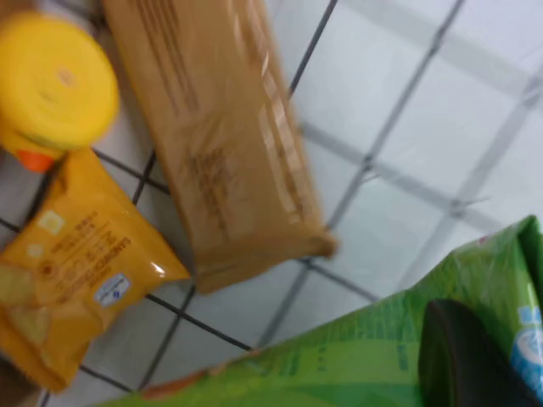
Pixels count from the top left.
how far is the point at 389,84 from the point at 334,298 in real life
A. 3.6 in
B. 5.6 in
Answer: A
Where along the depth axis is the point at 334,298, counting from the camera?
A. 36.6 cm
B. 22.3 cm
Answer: B
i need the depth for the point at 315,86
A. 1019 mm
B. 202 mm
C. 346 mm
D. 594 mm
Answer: B
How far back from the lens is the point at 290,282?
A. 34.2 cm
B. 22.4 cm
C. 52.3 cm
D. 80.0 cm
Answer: B
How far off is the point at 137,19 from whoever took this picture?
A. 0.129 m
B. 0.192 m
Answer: B
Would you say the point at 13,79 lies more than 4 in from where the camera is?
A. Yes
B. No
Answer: A
